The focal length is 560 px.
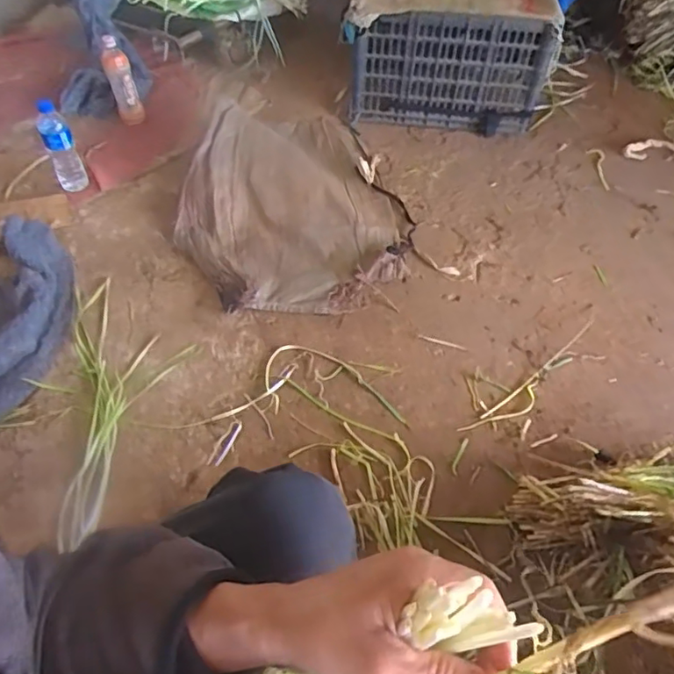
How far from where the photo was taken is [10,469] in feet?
2.996

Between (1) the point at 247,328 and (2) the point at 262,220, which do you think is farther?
(2) the point at 262,220

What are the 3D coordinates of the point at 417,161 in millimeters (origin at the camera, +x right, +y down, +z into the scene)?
(210, -458, 1458)

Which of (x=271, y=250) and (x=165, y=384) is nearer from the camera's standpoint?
(x=165, y=384)

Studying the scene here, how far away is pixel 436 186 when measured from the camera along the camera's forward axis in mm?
1397

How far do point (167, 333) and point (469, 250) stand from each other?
0.680 meters

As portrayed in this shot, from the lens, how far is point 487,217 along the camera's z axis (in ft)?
4.352

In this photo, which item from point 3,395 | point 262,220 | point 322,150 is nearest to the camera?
point 3,395

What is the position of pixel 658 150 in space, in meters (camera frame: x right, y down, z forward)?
(0.881, -0.511, 1.527)

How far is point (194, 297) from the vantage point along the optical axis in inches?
45.47

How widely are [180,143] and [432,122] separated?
68.3 cm

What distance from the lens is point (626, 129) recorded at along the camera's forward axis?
1568 millimetres

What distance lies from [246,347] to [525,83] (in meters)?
1.037

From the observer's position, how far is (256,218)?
1.283m

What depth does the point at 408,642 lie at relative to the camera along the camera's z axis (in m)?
0.274

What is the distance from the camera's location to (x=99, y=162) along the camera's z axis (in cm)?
146.9

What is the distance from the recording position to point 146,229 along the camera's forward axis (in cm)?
128.5

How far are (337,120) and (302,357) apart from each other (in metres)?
0.807

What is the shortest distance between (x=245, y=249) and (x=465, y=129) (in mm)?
747

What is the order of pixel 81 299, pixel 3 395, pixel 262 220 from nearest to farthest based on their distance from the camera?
1. pixel 3 395
2. pixel 81 299
3. pixel 262 220

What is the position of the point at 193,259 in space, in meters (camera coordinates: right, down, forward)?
(-0.315, -0.170, 1.224)

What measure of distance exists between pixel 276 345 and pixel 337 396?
6.38 inches
